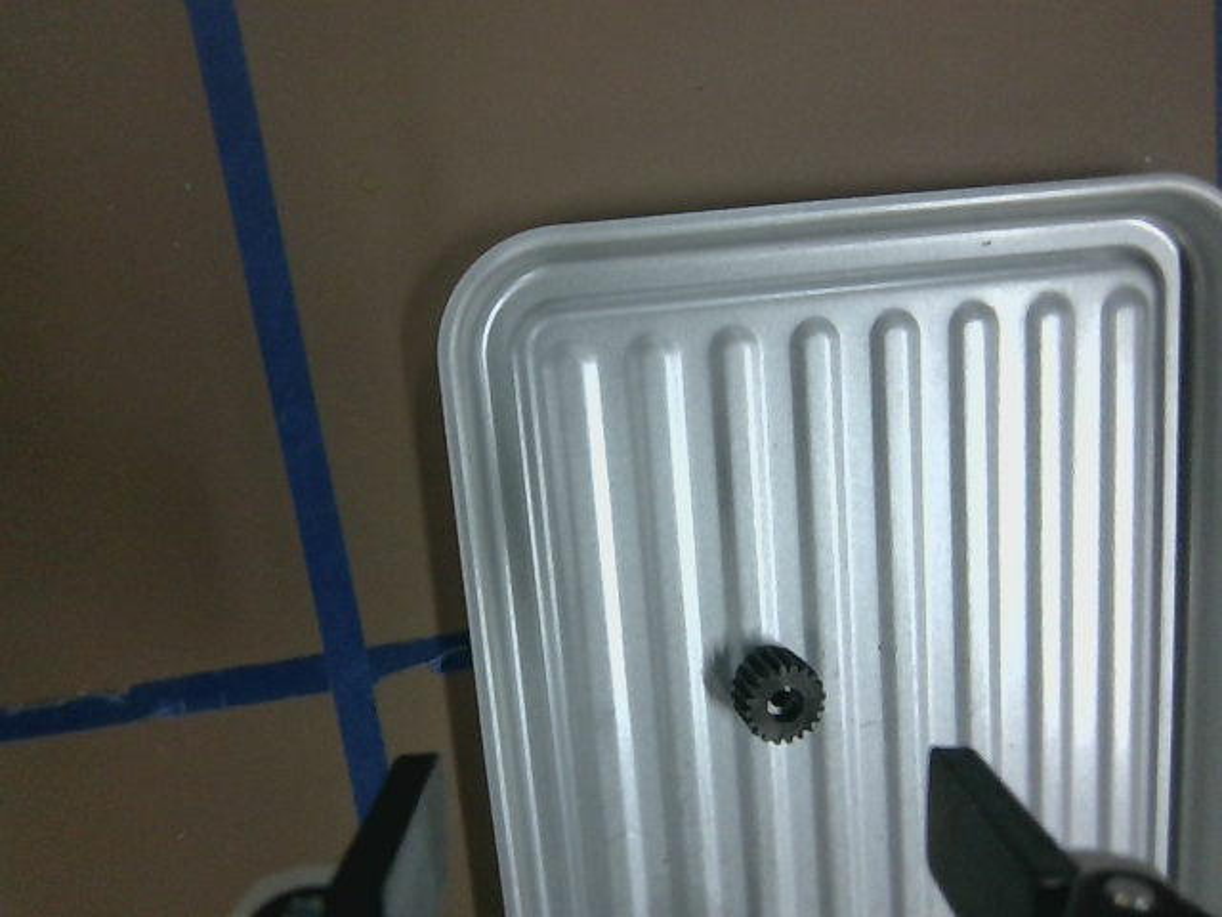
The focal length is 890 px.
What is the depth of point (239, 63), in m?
0.196
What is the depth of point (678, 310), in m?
0.214
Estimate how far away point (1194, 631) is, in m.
0.245
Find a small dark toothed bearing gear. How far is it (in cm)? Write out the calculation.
Position in the image: (778, 696)
Endpoints: (744, 661), (810, 728)
Apparent size = √((810 - 744)² + (728 - 661)²) = 94 px
Actual size ≈ 2.3 cm
Distance = focal length · actual size / apparent size = 890 · 2.3 / 94 = 21.8 cm
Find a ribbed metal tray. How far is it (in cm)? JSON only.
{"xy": [875, 438], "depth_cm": 22.5}
